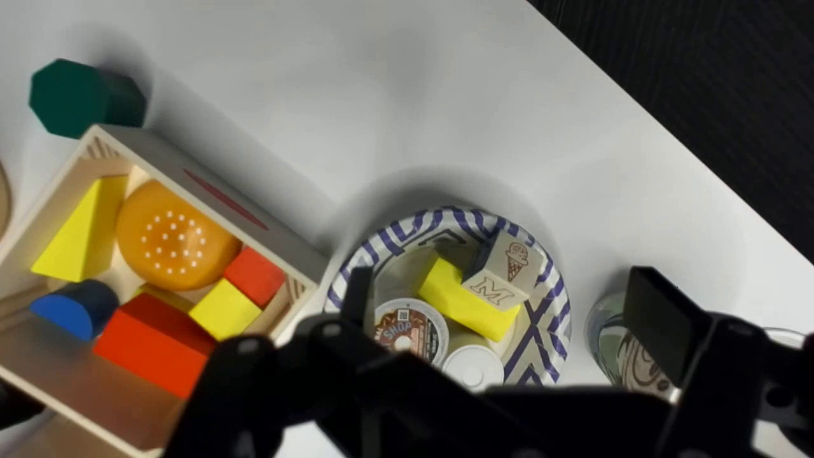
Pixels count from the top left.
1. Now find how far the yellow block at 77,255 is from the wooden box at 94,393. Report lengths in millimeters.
roughly 73 millimetres
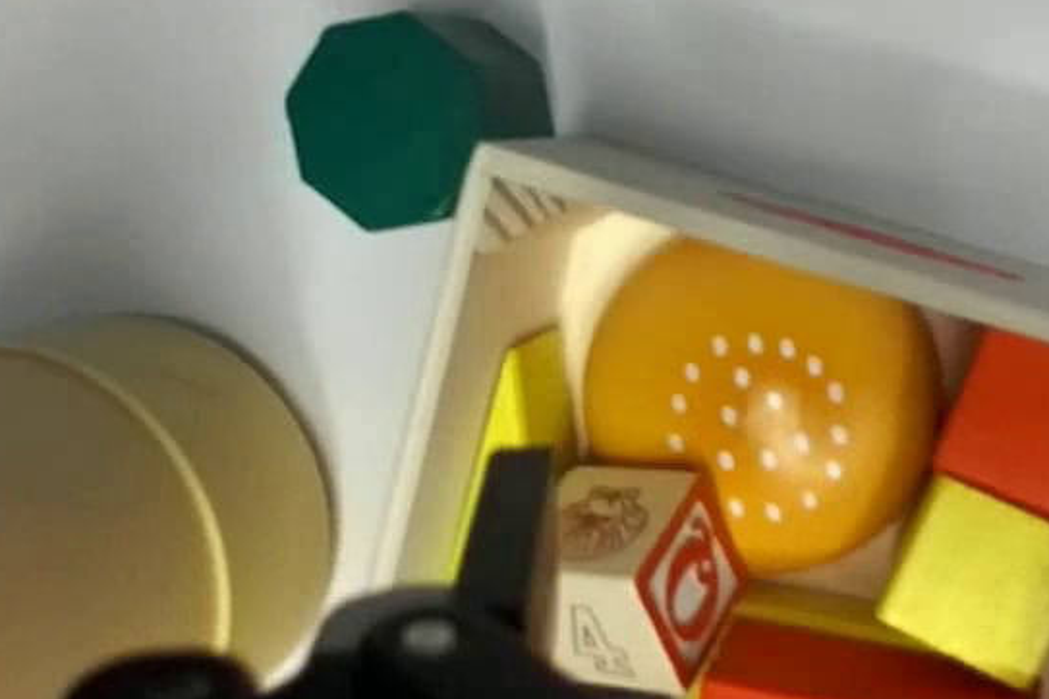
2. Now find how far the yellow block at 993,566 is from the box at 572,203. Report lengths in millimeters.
roughly 96 millimetres
